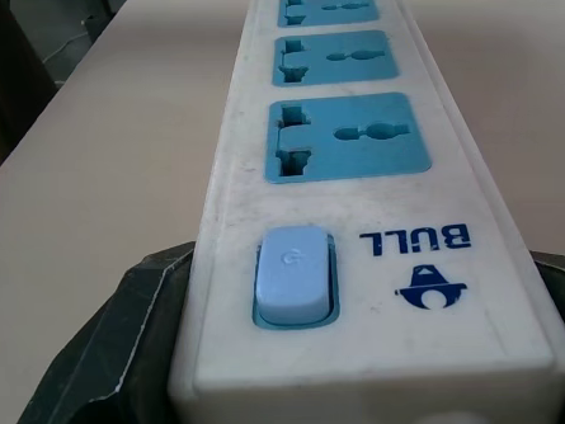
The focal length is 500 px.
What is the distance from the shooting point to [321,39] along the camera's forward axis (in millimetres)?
140

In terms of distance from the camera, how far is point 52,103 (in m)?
0.232

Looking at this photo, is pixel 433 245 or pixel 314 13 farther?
pixel 314 13

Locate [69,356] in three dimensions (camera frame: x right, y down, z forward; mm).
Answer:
(-26, 18, 64)

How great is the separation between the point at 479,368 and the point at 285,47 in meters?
0.104

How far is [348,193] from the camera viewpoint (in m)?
0.088

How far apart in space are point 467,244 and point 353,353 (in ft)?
0.083

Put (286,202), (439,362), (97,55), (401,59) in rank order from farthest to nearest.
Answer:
(97,55) → (401,59) → (286,202) → (439,362)

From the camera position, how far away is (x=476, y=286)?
69mm

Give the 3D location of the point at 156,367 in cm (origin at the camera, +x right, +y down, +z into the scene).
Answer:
(-1.6, 2.0, 6.4)

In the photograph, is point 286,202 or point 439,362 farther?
point 286,202

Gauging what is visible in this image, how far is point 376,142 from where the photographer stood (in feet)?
0.326

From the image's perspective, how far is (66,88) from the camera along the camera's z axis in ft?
0.802

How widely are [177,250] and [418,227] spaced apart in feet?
0.138

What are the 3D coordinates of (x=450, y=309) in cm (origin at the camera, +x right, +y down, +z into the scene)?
(2.3, 1.3, 6.7)

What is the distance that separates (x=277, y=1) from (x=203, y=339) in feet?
0.429

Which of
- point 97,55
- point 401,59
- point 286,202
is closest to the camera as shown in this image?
point 286,202

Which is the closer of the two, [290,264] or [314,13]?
[290,264]

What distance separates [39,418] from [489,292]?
2.31 inches

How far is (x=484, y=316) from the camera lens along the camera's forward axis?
6.6 centimetres

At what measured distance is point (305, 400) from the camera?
0.064 m

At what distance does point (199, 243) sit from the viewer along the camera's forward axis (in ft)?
0.275

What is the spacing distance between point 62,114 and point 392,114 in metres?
0.169
